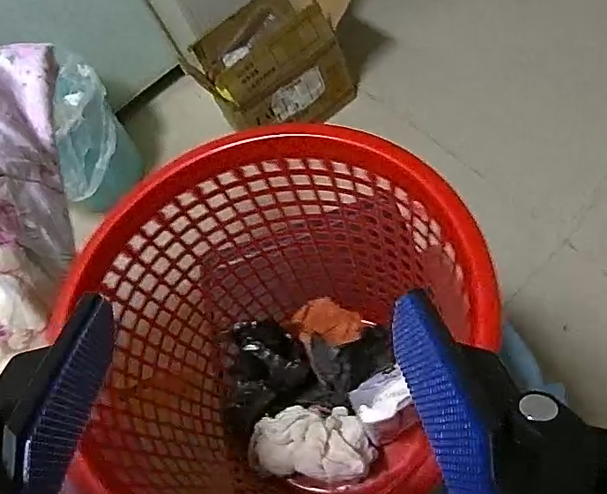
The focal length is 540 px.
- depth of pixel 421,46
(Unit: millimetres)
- Somewhere near 1180 mm.
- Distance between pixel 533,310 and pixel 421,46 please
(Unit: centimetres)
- Roughly 67.5 cm in a straight line.
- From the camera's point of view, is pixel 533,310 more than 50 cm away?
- yep
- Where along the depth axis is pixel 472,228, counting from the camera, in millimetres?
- Somewhere near 212 mm.
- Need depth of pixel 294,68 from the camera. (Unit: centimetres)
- The camera is 101.6 cm from pixel 294,68.
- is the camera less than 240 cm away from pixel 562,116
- yep
